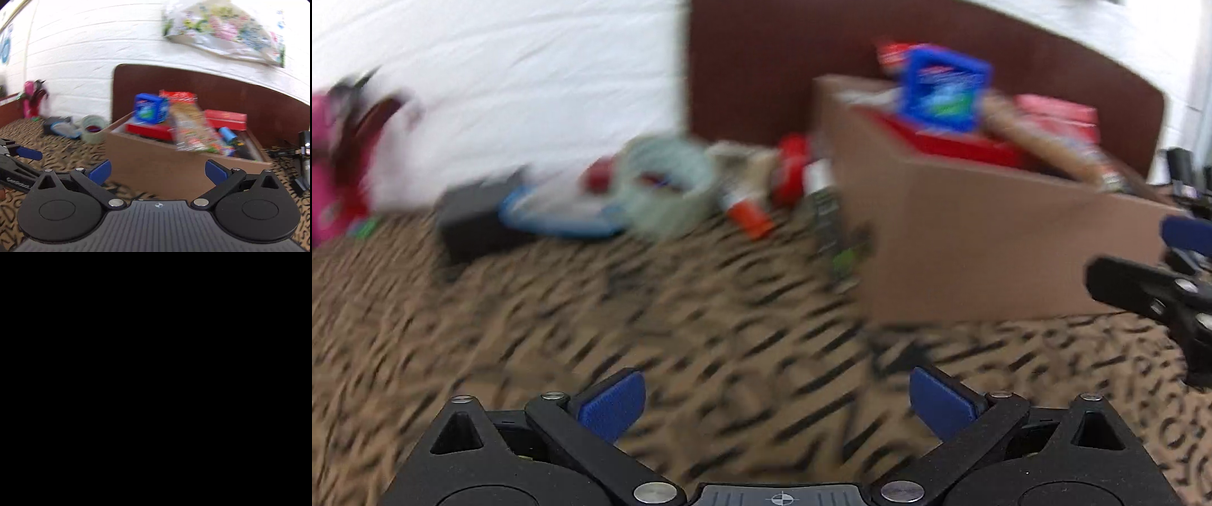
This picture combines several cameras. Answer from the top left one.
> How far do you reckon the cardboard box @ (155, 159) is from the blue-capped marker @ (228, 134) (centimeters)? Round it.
~16 cm
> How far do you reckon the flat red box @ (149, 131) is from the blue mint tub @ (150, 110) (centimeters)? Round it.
~4 cm
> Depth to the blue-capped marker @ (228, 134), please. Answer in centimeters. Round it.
Estimated at 28 cm.
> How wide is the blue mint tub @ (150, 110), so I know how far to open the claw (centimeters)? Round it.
It's about 7 cm across.
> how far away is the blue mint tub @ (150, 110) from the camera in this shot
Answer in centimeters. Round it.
Approximately 28 cm.
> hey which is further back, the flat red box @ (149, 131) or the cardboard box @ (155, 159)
The flat red box sits farther back.
